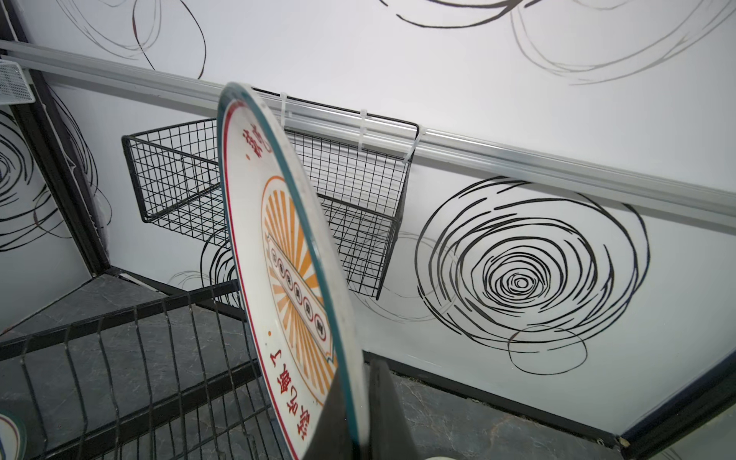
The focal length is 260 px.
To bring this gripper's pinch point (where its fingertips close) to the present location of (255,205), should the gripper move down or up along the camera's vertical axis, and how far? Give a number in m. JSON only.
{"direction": "up", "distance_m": 0.066}

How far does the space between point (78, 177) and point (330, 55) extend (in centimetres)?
61.2

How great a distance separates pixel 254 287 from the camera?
0.658 feet

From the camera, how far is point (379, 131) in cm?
32.4

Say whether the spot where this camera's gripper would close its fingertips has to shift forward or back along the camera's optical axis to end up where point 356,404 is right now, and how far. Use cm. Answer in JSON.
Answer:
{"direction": "back", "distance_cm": 3.4}

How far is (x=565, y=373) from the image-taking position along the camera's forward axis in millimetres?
463

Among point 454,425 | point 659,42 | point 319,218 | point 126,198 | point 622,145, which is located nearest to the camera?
point 319,218

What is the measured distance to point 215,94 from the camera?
360 mm

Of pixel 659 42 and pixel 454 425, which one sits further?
pixel 454 425

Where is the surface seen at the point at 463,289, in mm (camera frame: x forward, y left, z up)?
(445, -180, -98)

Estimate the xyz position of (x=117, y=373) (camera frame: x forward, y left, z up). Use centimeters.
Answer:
(43.2, 40.6, -22.8)

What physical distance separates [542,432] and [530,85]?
53.8 centimetres

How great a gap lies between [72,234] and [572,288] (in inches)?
38.71

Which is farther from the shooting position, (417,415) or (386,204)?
(417,415)

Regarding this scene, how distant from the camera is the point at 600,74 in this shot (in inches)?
10.77

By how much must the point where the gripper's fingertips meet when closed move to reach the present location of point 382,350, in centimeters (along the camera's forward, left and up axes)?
(46.1, -5.2, -19.6)

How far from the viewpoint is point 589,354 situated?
43.4 cm

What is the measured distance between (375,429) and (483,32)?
0.356 meters

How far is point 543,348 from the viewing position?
45.3 centimetres

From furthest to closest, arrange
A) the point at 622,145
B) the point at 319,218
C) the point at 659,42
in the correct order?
1. the point at 622,145
2. the point at 659,42
3. the point at 319,218

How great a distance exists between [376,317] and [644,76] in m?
0.485

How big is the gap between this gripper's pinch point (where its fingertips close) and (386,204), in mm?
299

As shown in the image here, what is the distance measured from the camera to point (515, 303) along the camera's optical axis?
0.430 m

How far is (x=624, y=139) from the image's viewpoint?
0.958 feet

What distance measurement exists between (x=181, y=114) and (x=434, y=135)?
1.352 ft

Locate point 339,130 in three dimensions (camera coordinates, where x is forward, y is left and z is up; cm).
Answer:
(33.3, 2.5, 11.9)

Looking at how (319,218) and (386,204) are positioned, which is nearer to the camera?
(319,218)
